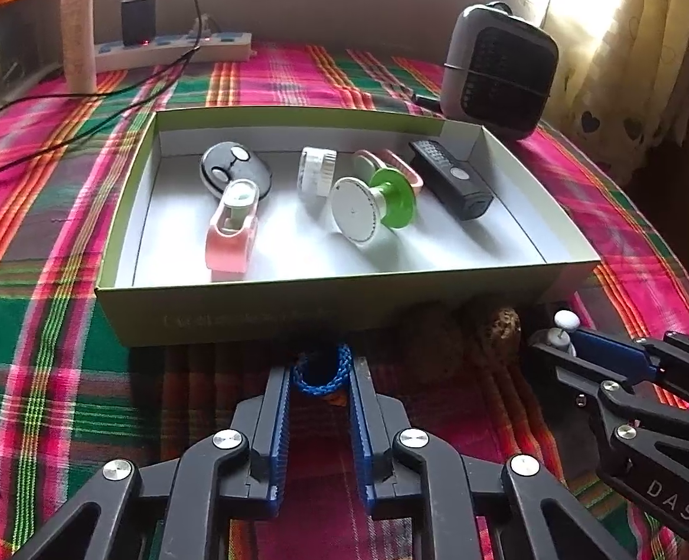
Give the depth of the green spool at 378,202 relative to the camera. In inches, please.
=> The depth is 6.9 inches.
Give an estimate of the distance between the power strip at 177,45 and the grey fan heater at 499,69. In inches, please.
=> Roughly 14.3 inches.
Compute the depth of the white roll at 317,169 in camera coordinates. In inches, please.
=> 7.4 inches, roughly.
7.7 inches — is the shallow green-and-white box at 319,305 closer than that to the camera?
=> yes
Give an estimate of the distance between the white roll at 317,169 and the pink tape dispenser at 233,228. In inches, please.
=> It's about 2.3 inches.
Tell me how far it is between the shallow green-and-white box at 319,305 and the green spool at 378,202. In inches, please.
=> About 2.7 inches.
